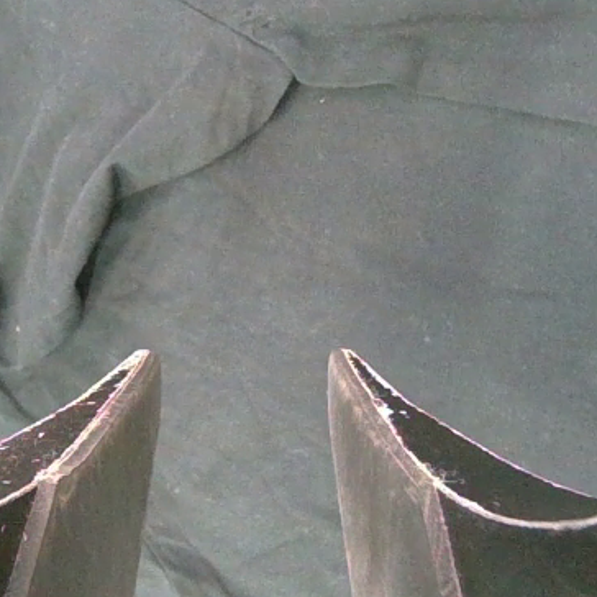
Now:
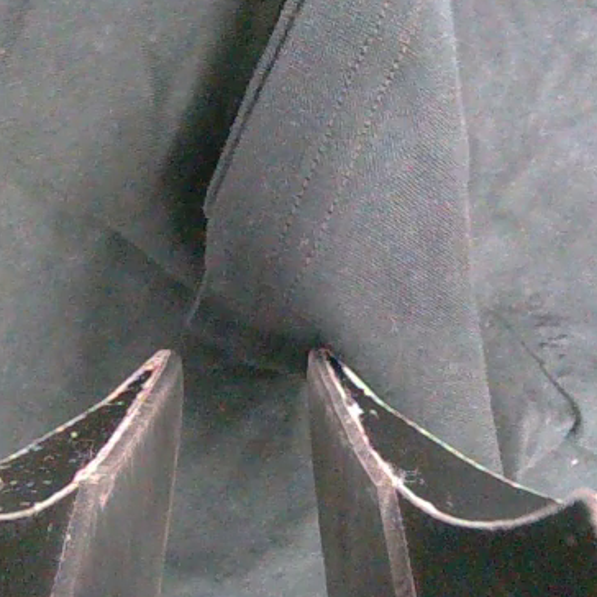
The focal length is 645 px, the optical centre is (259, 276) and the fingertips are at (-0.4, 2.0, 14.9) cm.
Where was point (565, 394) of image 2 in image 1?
[269, 52]
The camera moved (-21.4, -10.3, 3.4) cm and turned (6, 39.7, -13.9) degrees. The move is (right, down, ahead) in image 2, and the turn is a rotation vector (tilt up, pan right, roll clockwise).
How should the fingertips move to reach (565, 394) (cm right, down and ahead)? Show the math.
Same point in image 1: (269, 52)
Lens distortion: small
Corrected for the turn = (269, 52) rotated by (-6, -39.7, 13.9) degrees = (-178, 32)
Parallax in x = -178 - 565 = -743 px
Pixels from centre = -178 - 259 = -437 px
Depth = (focal length · move right - pixels from centre · move ahead) / parallax = (645 · (-21.4) - (-437) · 3.4) / (-743) = (-13803 - (-1485.8)) / (-743) = -12317.2 / (-743) = 16.6 cm
Right of the camera = (x - centre x) · depth / focal length = (565 - 259) · 16.6 / 645 = 7.9 cm
Down from the camera = (y - centre y) · depth / focal length = (394 - 276) · 16.6 / 645 = 3.0 cm
From the fingertips = (right, down, depth) - fingertips = (7.9, 3.0, 16.6) - (-0.4, 2.0, 14.9) = (8.3, 1.0, 1.7) cm
Would the fingertips close on that exact spot? no
